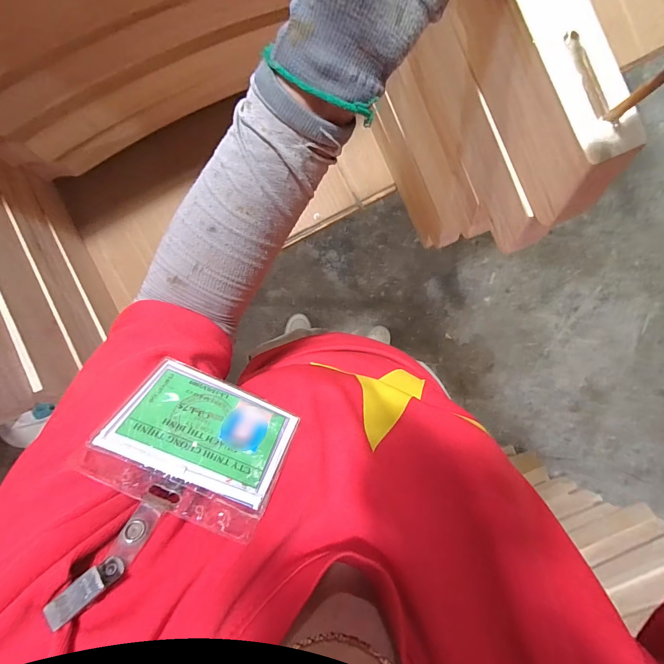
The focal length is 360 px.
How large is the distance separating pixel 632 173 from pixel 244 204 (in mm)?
1680

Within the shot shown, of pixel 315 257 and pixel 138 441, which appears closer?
pixel 138 441

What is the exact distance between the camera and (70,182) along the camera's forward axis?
1.673 feet

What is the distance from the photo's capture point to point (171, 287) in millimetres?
255

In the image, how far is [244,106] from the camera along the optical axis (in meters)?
0.200

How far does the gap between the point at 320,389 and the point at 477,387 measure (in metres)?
1.305

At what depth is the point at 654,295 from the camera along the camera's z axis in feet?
4.573

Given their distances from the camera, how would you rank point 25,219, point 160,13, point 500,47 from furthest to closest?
point 25,219 > point 160,13 > point 500,47

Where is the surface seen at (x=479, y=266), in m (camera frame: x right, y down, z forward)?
(0.564, -0.251, 1.380)

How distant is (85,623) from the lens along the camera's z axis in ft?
0.467

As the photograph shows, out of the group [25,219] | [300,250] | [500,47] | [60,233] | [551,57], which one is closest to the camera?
[551,57]

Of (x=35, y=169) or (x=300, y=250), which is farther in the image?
(x=300, y=250)

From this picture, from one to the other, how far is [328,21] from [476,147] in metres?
0.152

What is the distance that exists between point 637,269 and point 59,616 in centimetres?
181.3

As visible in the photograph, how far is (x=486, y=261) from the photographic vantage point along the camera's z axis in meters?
1.380

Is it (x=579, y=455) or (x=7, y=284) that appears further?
(x=579, y=455)

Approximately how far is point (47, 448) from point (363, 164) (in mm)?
511

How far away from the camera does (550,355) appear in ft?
4.607

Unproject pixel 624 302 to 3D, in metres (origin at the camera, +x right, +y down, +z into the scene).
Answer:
(1.100, -0.110, 1.355)

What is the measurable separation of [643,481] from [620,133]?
6.052 feet

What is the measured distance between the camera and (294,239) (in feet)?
1.782

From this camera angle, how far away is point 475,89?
24.1cm

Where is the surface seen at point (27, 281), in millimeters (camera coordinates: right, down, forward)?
(-342, -56, 404)
